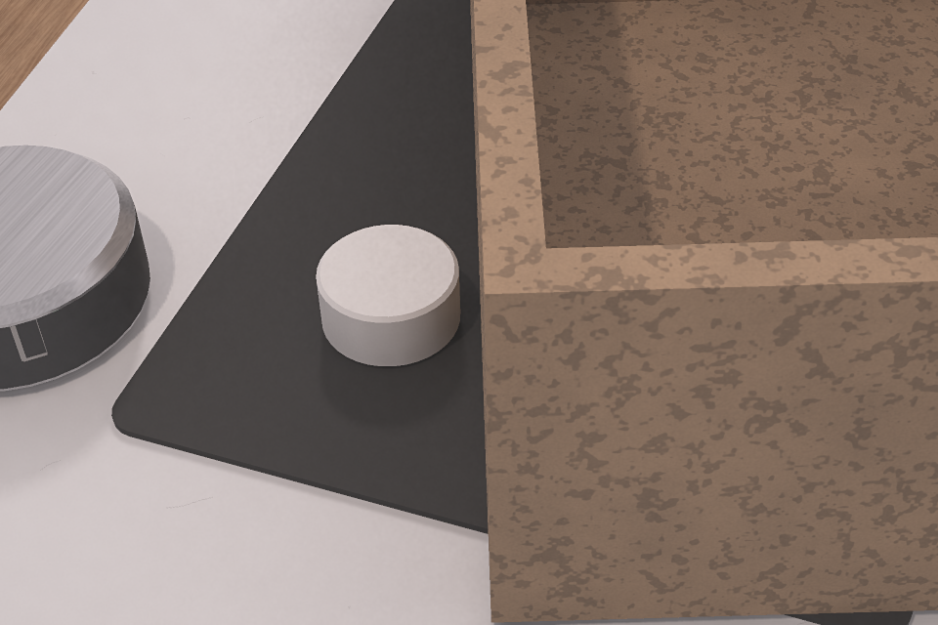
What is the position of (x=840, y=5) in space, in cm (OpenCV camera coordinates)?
(14.7, -12.2, 57.8)

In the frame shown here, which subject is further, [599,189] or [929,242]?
[599,189]

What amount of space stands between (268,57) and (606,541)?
287mm

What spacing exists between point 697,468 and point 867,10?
302 millimetres

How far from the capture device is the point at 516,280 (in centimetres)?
30.0

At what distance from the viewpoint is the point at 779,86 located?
0.541 metres

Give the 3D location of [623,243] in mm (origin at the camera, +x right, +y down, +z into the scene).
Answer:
(51, -23, 481)

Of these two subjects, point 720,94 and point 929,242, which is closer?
point 929,242

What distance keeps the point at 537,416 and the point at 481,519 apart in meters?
0.089

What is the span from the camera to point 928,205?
491mm

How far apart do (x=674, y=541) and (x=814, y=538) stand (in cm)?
3.4

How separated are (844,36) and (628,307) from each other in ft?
0.996

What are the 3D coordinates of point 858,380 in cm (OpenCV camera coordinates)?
(8.5, 1.5, 31.8)

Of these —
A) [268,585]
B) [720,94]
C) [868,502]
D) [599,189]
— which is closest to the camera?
[868,502]

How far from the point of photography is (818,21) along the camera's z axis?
22.43 inches

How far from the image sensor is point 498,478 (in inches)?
13.36

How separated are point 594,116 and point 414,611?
21.6cm

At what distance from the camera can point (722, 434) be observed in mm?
330

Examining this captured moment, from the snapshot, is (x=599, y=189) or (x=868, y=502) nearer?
(x=868, y=502)

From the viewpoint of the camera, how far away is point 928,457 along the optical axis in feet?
1.105

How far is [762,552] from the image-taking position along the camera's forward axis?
362 millimetres

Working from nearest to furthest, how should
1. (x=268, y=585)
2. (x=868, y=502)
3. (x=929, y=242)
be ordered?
(x=929, y=242), (x=868, y=502), (x=268, y=585)

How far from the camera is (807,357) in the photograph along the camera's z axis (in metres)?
0.312
